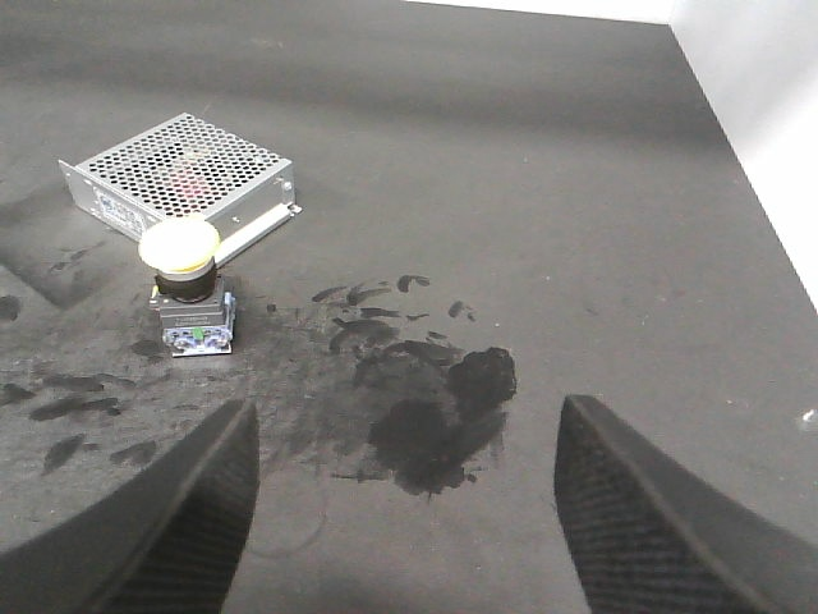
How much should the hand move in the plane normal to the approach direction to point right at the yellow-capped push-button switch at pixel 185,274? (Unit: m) left by 0.110 / down by 0.039
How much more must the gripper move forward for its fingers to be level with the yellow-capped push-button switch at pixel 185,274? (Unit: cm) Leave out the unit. 20.1
